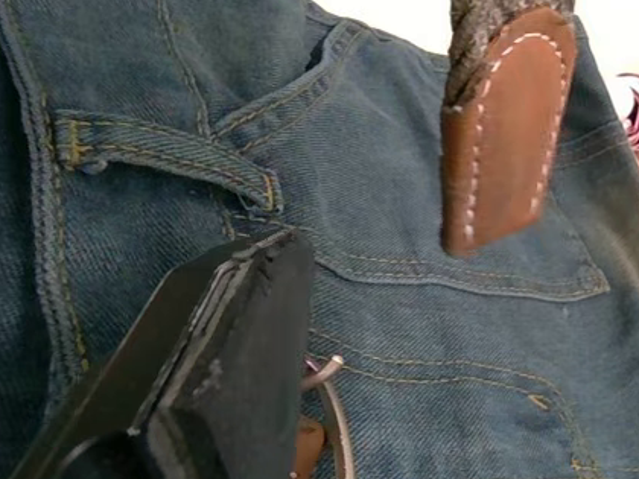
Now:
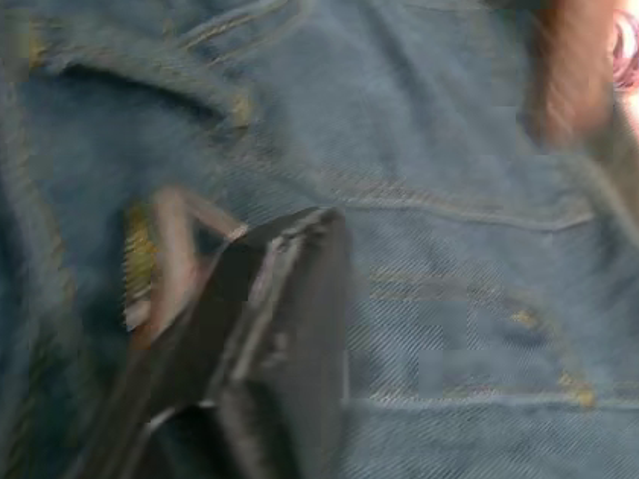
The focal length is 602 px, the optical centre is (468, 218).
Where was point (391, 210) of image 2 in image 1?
[409, 291]
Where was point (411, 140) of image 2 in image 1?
[431, 215]
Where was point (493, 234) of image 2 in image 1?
[509, 311]
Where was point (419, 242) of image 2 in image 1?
[435, 324]
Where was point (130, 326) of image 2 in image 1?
hidden
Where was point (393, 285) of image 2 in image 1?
[408, 371]
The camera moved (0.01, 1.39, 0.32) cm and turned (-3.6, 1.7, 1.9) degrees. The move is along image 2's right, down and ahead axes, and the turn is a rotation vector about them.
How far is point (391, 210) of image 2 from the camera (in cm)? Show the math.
Same point in image 1: (409, 291)
Lens distortion: small
With the camera's turn undone = (409, 291) rotated by (3.6, -1.7, -1.9) degrees = (393, 255)
Disparity in y = 255 - 210 = 45 px
Pixels from centre = 255 - 218 = 37 px
Depth = (focal length * move down - pixels from centre * move ahead) / disparity = (602 * 1.39 - 37 * 0.32) / 45 = (836.78 - 11.84) / 45 = 824.94 / 45 = 18.3 cm
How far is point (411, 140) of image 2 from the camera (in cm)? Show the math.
Same point in image 1: (431, 215)
Lens distortion: small
With the camera's turn undone = (431, 215) rotated by (3.6, -1.7, -1.9) degrees = (412, 179)
Disparity in y = 179 - 140 = 39 px
Pixels from centre = 179 - 218 = -39 px
Depth = (focal length * move down - pixels from centre * move ahead) / disparity = (602 * 1.39 - (-39) * 0.32) / 39 = (836.78 - (-12.48)) / 39 = 849.26 / 39 = 21.8 cm
